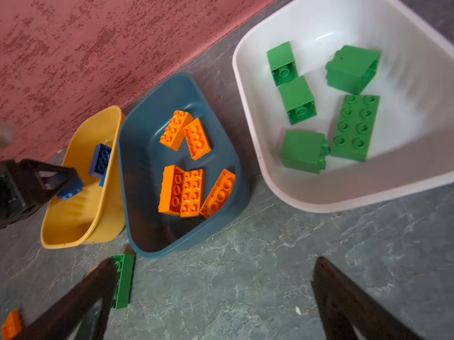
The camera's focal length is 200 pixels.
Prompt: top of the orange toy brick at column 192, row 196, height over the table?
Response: 1.7 cm

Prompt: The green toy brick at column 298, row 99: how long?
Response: 4.8 cm

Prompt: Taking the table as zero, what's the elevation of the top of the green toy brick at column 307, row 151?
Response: 3.5 cm

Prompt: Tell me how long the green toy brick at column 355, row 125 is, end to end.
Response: 6.6 cm

